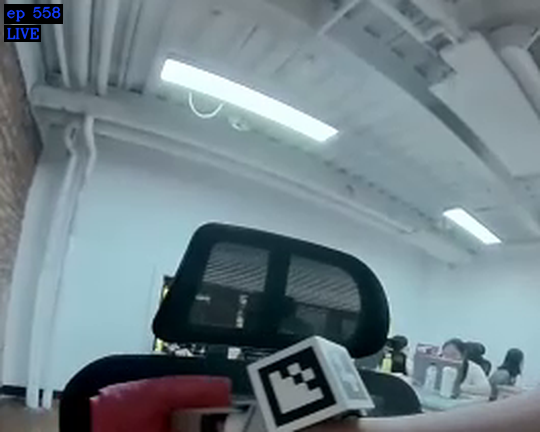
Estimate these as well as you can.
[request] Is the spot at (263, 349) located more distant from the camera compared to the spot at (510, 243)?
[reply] No.
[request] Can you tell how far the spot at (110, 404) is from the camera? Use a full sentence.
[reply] The camera's distance to the spot at (110, 404) comes out to 0.22 m.
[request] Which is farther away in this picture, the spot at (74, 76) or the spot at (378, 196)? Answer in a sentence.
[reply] In this photo, of the spot at (74, 76) and the spot at (378, 196), the more distant one is the spot at (378, 196).
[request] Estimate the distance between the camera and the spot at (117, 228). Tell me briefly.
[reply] The spot at (117, 228) sits 2.59 m from the camera.
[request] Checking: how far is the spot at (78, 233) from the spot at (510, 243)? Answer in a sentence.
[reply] The vector from the spot at (78, 233) to the spot at (510, 243) has a length of 5.42 m.
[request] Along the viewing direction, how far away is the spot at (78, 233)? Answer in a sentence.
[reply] In camera coordinates, the spot at (78, 233) has a depth of 2.40 m.
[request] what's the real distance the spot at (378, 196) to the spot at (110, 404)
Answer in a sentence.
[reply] The actual distance between the spot at (378, 196) and the spot at (110, 404) is close to 3.87 m.
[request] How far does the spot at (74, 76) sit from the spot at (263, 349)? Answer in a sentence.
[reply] The real-world distance between the spot at (263, 349) and the spot at (74, 76) is approximately 2.41 m.
